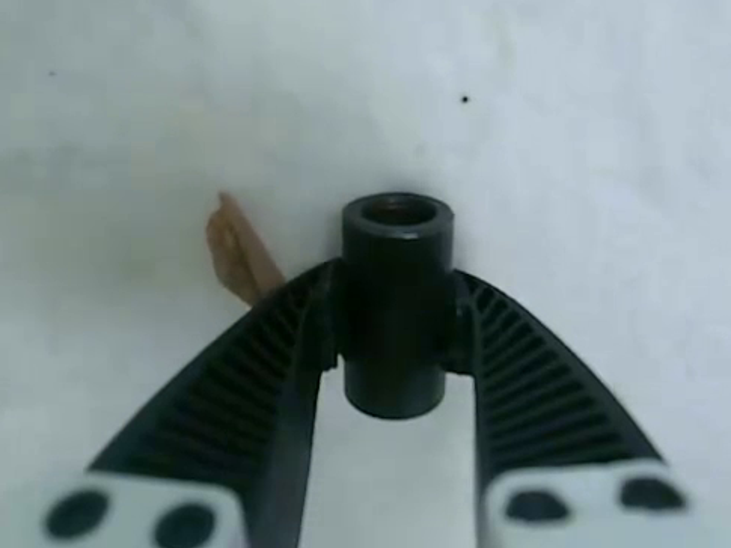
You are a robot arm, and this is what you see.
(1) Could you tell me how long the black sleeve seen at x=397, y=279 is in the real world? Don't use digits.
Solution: thirty-nine millimetres
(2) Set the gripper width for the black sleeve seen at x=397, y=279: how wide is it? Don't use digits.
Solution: seventeen millimetres
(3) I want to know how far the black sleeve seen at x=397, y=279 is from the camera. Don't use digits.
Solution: one hundred five millimetres
